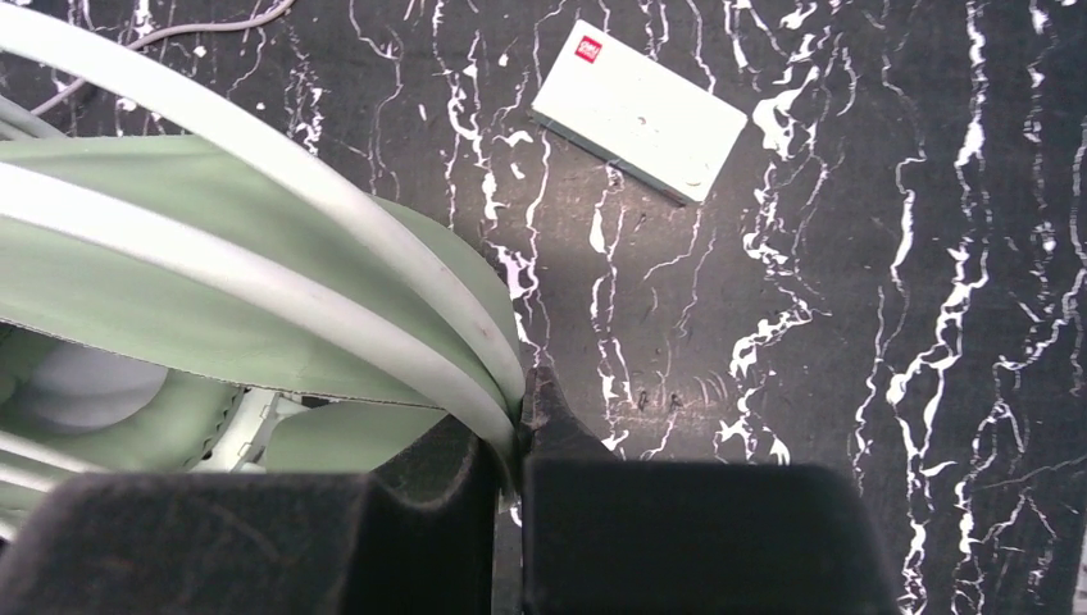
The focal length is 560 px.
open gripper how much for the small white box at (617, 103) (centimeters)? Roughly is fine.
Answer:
6 centimeters
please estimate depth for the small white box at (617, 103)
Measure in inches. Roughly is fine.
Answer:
12 inches
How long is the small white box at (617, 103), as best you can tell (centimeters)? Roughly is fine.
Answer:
11 centimeters
